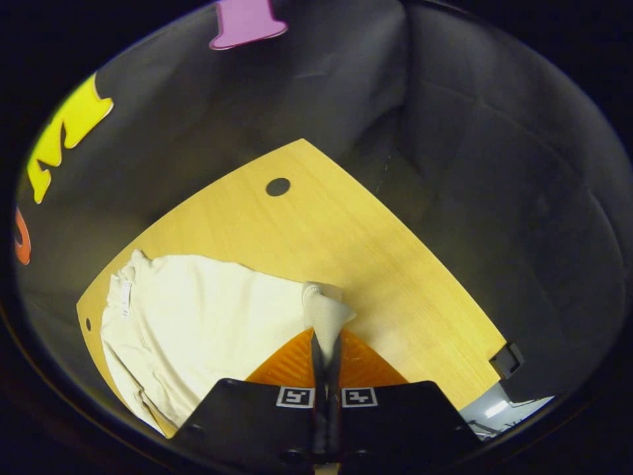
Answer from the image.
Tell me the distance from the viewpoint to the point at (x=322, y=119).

The depth is 20.6 inches.

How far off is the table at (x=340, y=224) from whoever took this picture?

I'd estimate 15.1 inches.

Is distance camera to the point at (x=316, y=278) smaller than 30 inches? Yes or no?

Yes.

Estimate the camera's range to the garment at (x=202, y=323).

That's 11.9 inches.

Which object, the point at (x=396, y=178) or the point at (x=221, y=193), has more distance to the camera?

The point at (x=396, y=178) is deeper.

